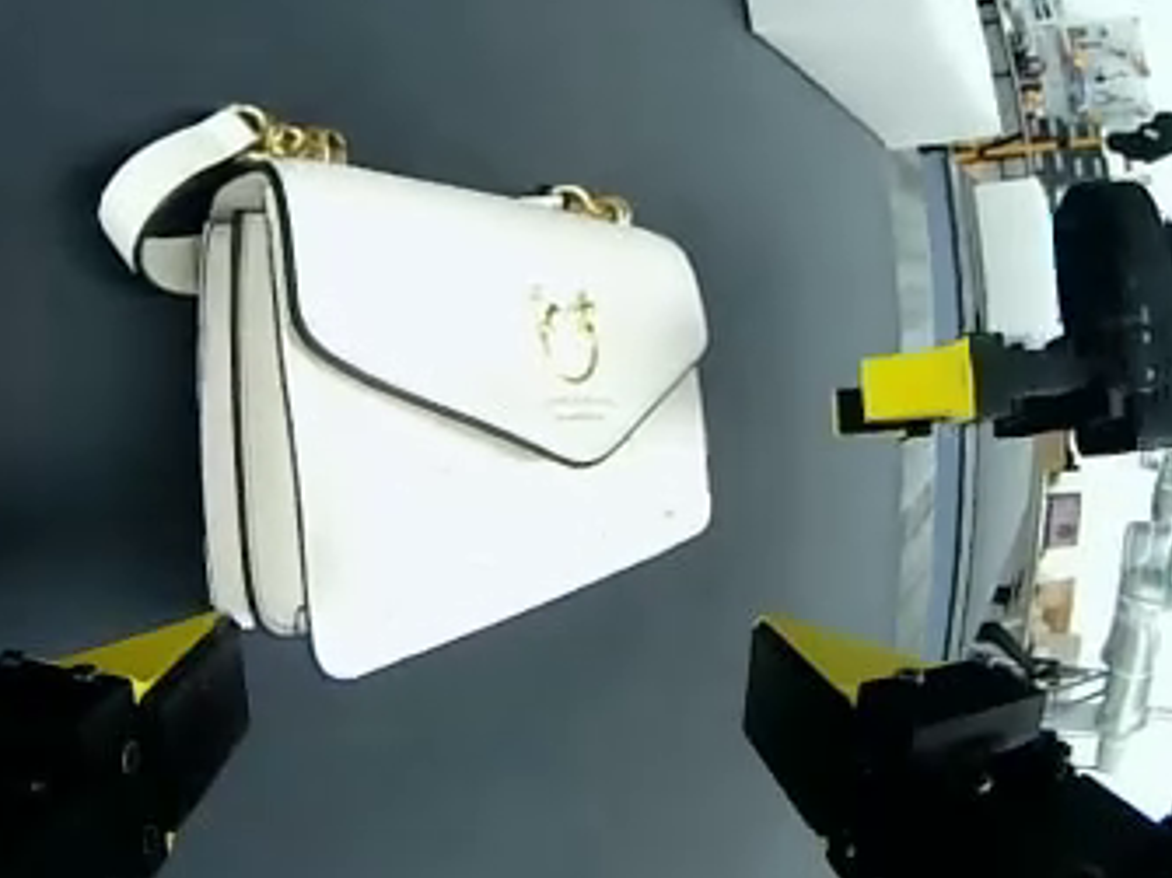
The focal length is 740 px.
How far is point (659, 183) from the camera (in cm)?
39.8
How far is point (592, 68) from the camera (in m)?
0.361
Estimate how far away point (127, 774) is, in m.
0.071
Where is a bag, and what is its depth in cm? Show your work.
Location: (442, 421)
Edge pixels: (375, 171), (506, 617)
Span in the image = sqrt((506 - 375)**2 + (617 - 171)**2) = 465 px
Real span ~ 14.2 cm
Distance from the camera = focal length * real span / span in the image = 740 * 14.2 / 465 = 22.6 cm
